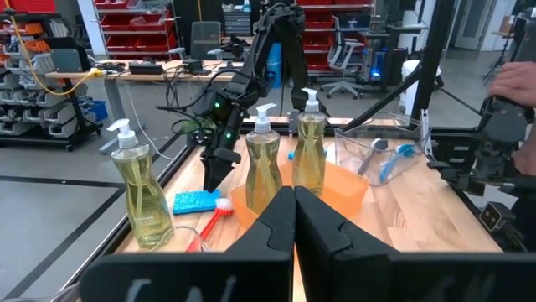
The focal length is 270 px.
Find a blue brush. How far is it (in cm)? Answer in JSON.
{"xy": [193, 201], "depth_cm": 61.7}
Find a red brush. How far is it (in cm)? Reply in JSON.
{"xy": [224, 205], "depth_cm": 57.7}
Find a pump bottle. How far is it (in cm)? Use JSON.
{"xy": [147, 210], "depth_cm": 48.4}
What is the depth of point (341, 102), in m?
3.742
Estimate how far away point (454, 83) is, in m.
4.285
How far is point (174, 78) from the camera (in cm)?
209.3
